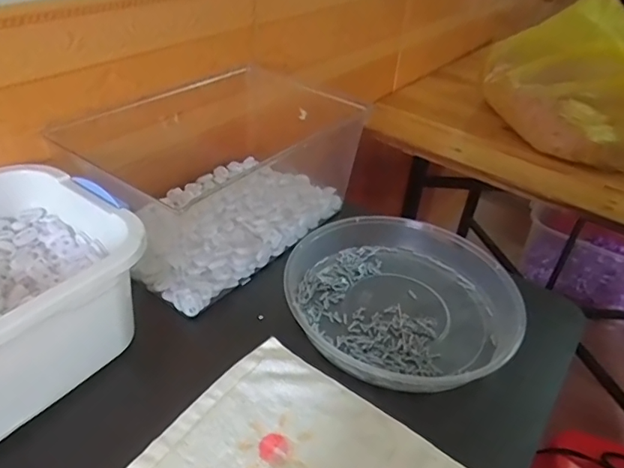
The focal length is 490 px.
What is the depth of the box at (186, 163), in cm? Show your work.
Endpoints: (132, 269), (368, 113)
Real size ≈ 34.2 cm
Size in the image = sqrt((368 - 132)^2 + (269 - 113)^2) = 283 px
Depth = focal length * real size / size in the image = 490 * 34.2 / 283 = 59.2 cm
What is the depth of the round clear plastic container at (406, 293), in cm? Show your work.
Endpoints: (287, 304), (524, 304)
Real size ≈ 24.7 cm
Size in the image = 524 - 287 = 237 px
Depth = focal length * real size / size in the image = 490 * 24.7 / 237 = 51.1 cm
